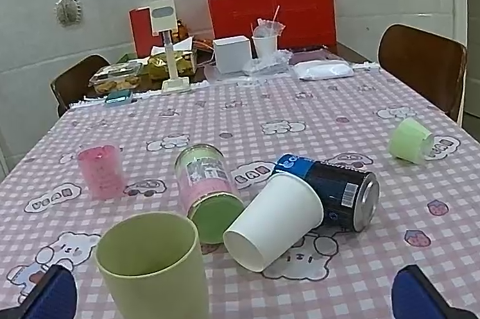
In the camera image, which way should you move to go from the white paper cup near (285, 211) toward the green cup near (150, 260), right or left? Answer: Left.
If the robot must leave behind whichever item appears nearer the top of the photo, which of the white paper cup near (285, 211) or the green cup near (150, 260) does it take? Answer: The green cup.
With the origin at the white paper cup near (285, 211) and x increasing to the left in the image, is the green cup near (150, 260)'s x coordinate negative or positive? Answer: Positive.
